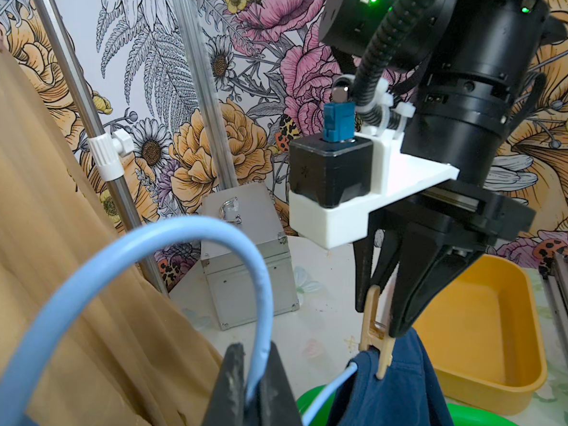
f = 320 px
> Say which is more distant from the camera: point column 16, row 13 or point column 235, row 327.
point column 235, row 327
> What's the camera depth reading for point column 531, row 305? Don't use digits.
five hundred eighteen millimetres
> the camera and point column 344, row 45 less than 400 millimetres apart?
yes
> Depth-wise, point column 102, row 115 or point column 195, row 79: which comes first?
point column 102, row 115
> What distance separates point column 132, row 415 from the camera? Don't use digits.
two hundred thirty-one millimetres
